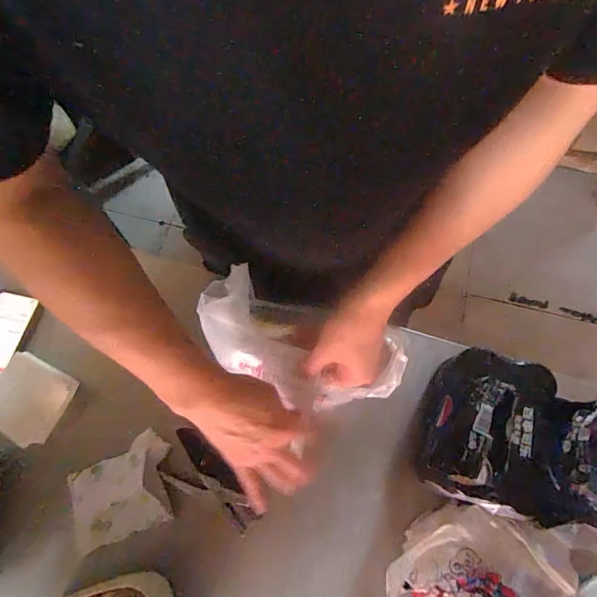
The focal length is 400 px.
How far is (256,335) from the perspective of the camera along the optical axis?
494 millimetres

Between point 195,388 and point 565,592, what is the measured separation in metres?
0.511

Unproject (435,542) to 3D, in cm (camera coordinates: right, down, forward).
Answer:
(17.1, 30.4, 49.3)

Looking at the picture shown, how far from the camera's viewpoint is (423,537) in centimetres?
50.1

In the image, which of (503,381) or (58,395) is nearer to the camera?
(503,381)

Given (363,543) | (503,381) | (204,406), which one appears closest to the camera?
(204,406)

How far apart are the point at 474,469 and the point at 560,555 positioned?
0.172 metres

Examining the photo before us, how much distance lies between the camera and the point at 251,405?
1.392 ft

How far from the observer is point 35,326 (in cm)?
64.0

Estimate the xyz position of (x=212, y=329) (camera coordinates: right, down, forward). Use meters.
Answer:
(-0.114, 0.040, 0.520)

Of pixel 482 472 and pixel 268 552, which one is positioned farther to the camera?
pixel 268 552

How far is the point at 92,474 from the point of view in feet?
1.820

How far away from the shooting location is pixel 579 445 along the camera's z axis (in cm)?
45.7

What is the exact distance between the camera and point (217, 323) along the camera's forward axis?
20.09 inches

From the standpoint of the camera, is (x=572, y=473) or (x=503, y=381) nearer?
(x=572, y=473)

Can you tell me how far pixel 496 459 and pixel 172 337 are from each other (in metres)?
0.410

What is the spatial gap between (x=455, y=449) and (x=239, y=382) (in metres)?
0.288

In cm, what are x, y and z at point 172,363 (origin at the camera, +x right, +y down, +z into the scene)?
(-12.8, 6.6, 40.2)

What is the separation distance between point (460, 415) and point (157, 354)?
1.252ft

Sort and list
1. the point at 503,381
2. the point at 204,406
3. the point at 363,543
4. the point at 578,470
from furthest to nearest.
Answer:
the point at 363,543, the point at 503,381, the point at 578,470, the point at 204,406

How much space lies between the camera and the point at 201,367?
417mm

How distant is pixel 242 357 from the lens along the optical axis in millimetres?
510

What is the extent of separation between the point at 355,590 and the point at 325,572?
0.045 m
